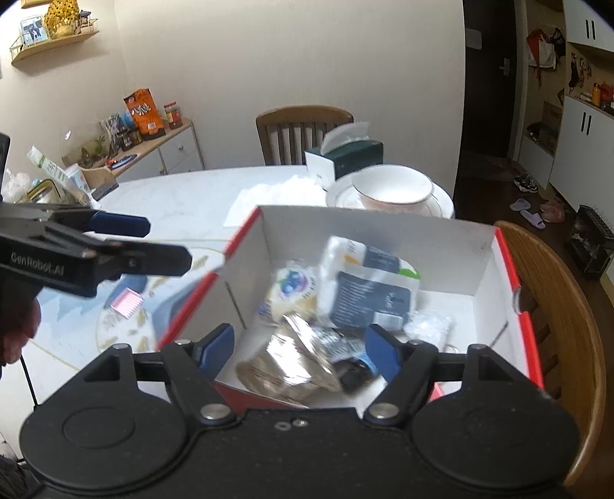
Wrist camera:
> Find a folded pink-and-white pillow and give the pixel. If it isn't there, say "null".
null
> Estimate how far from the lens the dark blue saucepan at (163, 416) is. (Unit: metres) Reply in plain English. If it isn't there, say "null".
null
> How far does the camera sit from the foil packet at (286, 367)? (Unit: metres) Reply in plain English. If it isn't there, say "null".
The z-distance from the camera to the foil packet at (286, 367) is 0.230 m.
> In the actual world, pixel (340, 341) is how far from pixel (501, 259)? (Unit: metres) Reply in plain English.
The Euclidean distance from pixel (340, 341) to pixel (501, 259) measures 0.187 m.
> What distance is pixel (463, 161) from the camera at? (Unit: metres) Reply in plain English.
In camera coordinates, pixel (463, 161) has a depth of 2.256 m.
